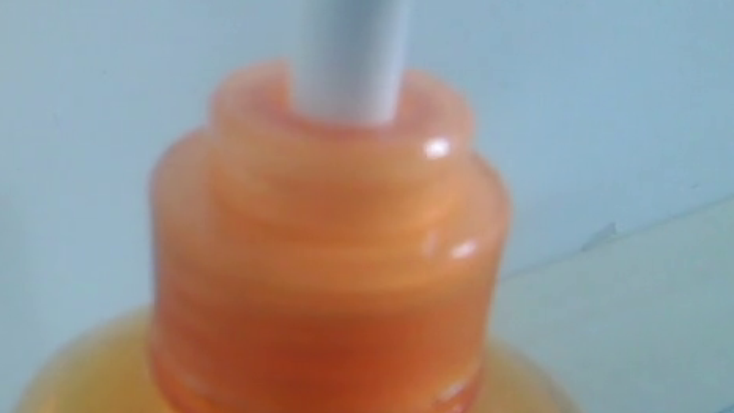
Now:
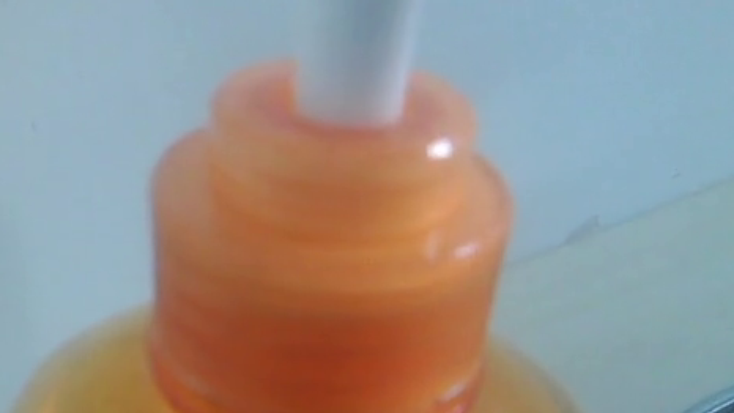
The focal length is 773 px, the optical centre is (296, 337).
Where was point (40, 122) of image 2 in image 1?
[58, 117]
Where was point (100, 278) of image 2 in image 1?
[113, 275]
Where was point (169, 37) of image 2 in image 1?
[189, 35]
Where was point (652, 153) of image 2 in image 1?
[669, 164]
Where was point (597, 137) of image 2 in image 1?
[614, 146]
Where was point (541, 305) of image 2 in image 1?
[553, 312]
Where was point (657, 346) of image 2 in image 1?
[671, 356]
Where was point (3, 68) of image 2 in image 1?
[24, 63]
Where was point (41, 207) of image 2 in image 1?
[57, 202]
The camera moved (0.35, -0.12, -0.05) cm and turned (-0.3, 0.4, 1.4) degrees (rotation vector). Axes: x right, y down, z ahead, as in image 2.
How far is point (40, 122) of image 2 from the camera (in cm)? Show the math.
Match in image 1: (58, 117)
Lens distortion: small
Corrected for the turn = (58, 117) rotated by (0.3, -0.4, -1.4) degrees = (46, 118)
Shift in x = 46 − 40 = 6 px, too small to triangulate
Depth ≈ 34.5 cm
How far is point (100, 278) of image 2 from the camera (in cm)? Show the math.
Match in image 1: (113, 275)
Lens distortion: small
Corrected for the turn = (113, 275) rotated by (0.3, -0.4, -1.4) degrees = (106, 275)
Shift in x = 106 − 100 = 6 px, too small to triangulate
Depth ≈ 39.6 cm
